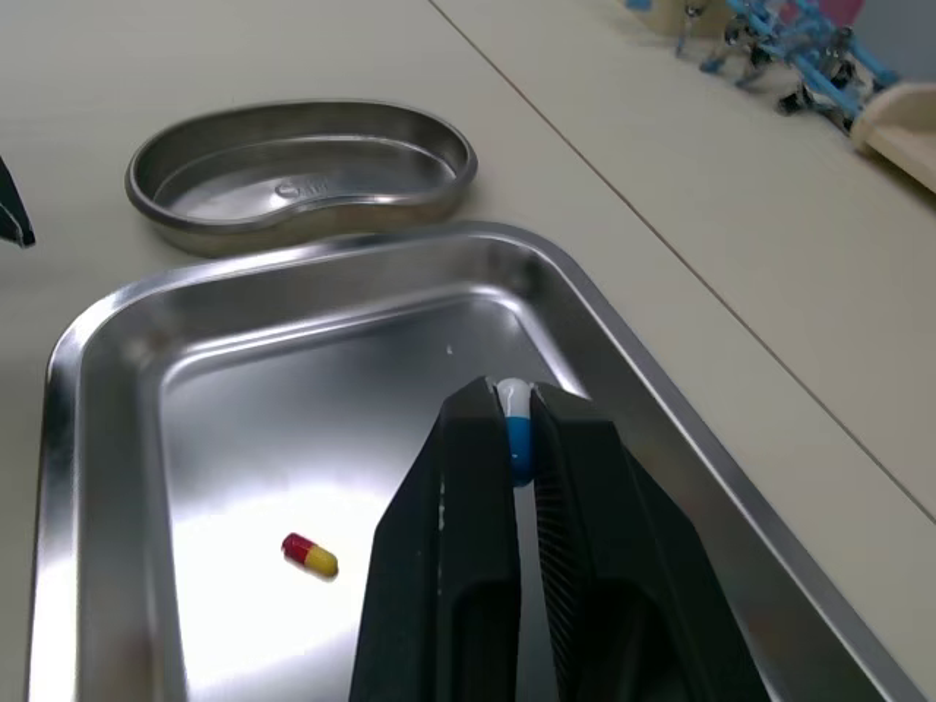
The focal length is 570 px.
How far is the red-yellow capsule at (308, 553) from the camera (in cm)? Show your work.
Actual size ≈ 1.9 cm
Edge pixels: (284, 542), (337, 568)
Size in pixels = sqrt((337 - 284)^2 + (568 - 542)^2) = 59 px
Depth = focal length * actual size / size in pixels = 570 * 1.9 / 59 = 18.4 cm
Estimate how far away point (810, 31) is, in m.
0.459
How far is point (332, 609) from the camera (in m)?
0.177
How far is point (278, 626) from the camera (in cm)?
17.2
